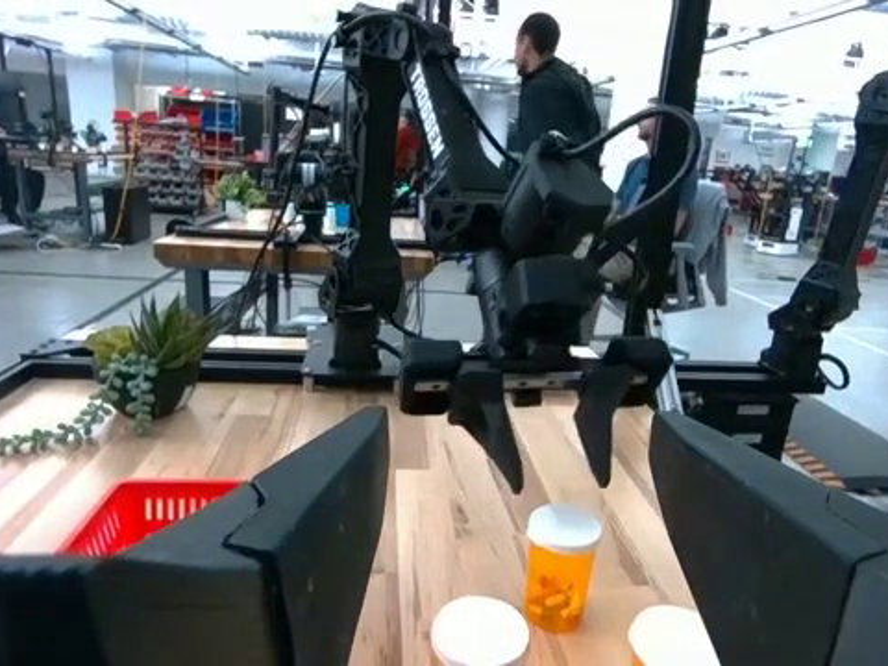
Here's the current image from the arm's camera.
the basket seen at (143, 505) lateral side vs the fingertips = left
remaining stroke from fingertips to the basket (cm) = 23.3
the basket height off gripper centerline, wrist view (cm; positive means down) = 18.2
